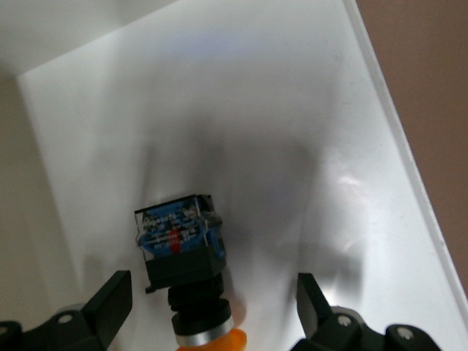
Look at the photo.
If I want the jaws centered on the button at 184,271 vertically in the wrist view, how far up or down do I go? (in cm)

up by 1.9

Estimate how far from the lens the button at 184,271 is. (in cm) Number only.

13.1

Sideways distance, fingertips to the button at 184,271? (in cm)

left by 1.3

